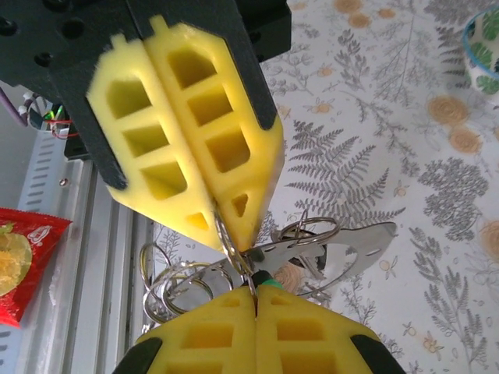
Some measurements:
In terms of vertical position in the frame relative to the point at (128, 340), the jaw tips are further up.
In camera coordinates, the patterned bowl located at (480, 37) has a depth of 31.9 centimetres.
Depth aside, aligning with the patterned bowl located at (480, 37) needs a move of 24.3 centimetres right and 8.1 centimetres up.
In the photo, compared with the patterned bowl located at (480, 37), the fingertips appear lower.
